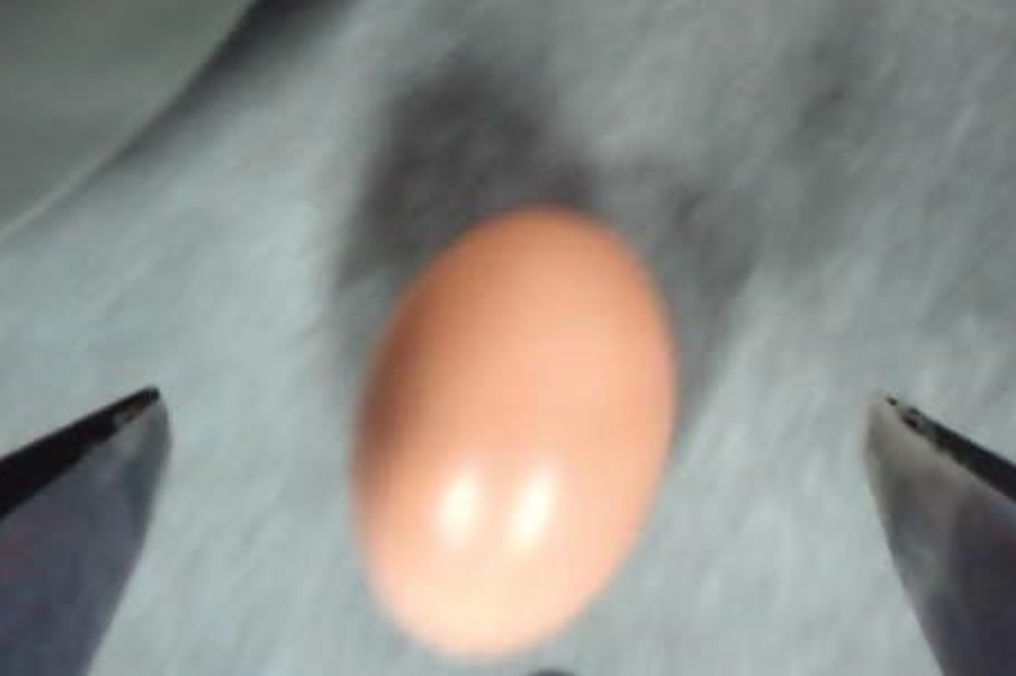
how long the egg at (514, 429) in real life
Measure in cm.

6.1 centimetres

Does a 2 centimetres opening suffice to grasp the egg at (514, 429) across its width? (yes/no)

no

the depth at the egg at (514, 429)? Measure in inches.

5.0 inches

